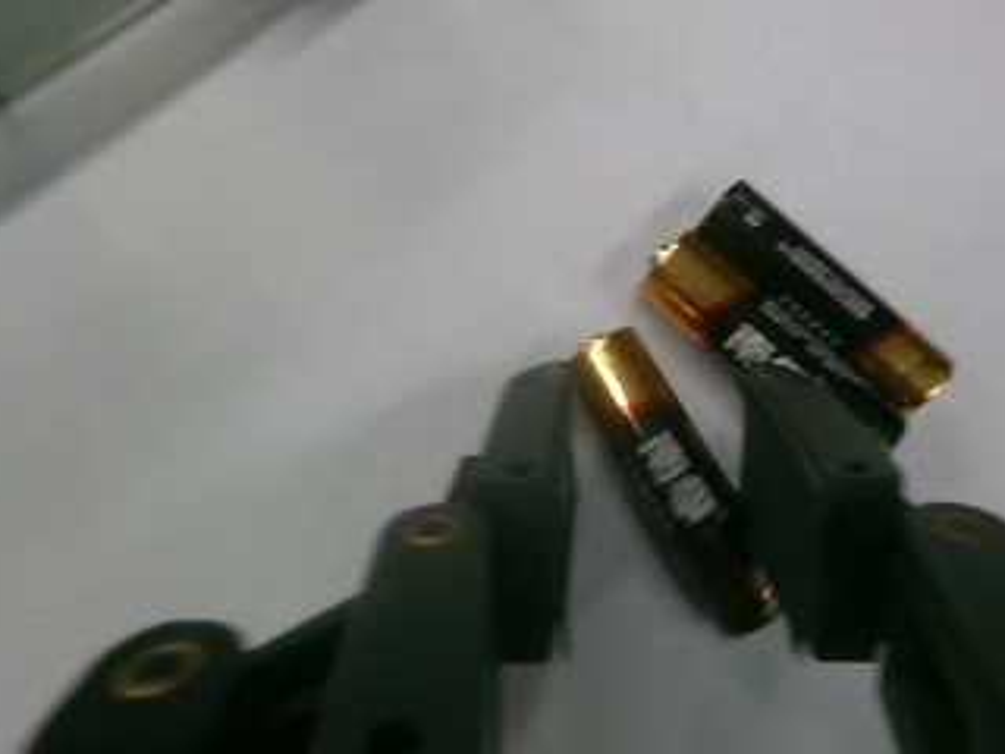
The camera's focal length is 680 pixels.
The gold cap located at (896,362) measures 0.5 in across.
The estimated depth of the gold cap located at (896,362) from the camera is 4.5 in.
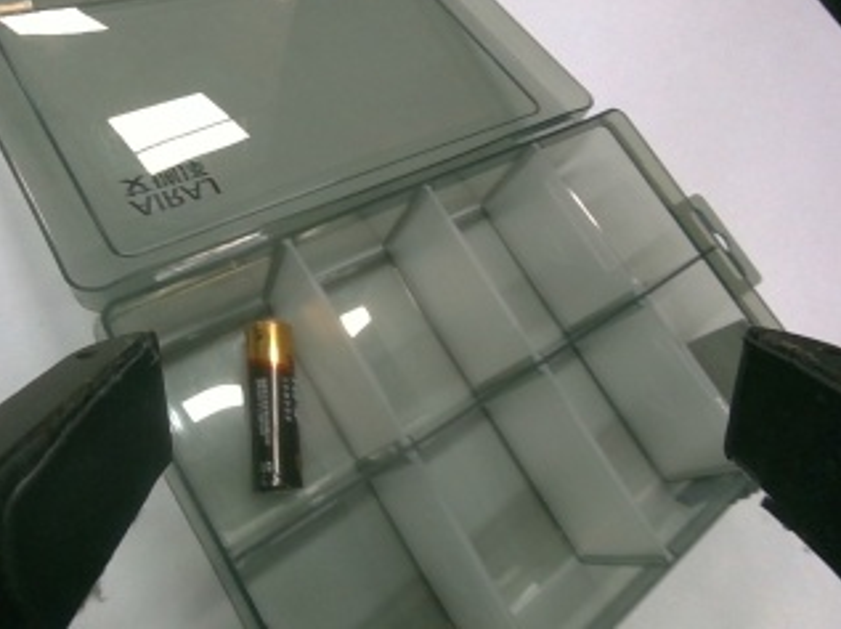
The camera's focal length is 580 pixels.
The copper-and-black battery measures 0.5 in across.
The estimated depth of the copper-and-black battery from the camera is 6.5 in.
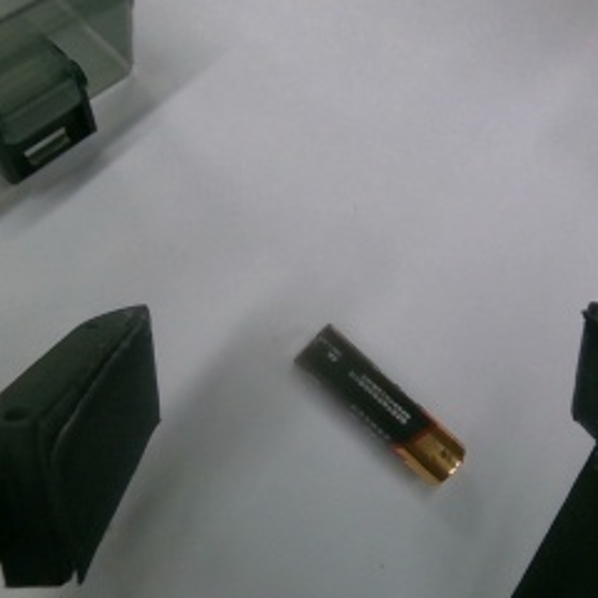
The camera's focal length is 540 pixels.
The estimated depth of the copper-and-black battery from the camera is 5.4 in.
